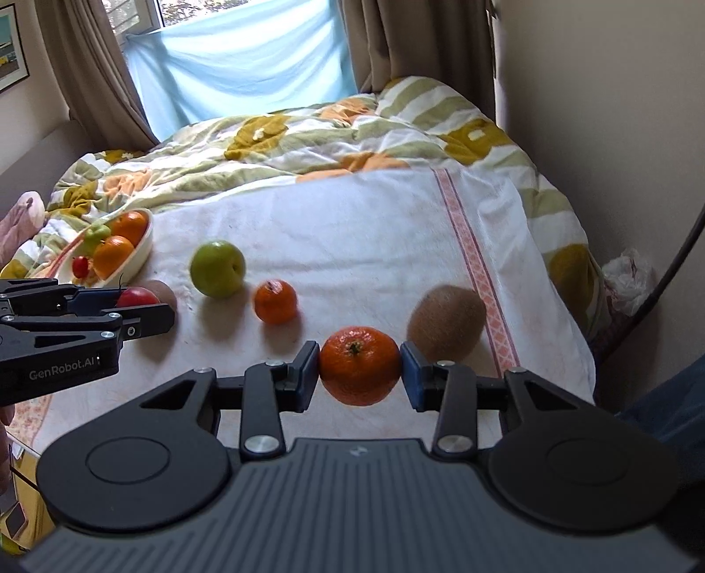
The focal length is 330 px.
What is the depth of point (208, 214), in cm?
42.0
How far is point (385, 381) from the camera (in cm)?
11.5
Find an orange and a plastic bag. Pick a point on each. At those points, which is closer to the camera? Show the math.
Orange: pixel (361, 361), depth ≈ 11.4 cm
Plastic bag: pixel (628, 273), depth ≈ 53.6 cm
Comparison: 11.4 < 53.6
Closer to the camera: orange
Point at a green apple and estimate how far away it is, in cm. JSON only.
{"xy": [219, 261], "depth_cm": 27.5}
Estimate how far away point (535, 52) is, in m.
0.79
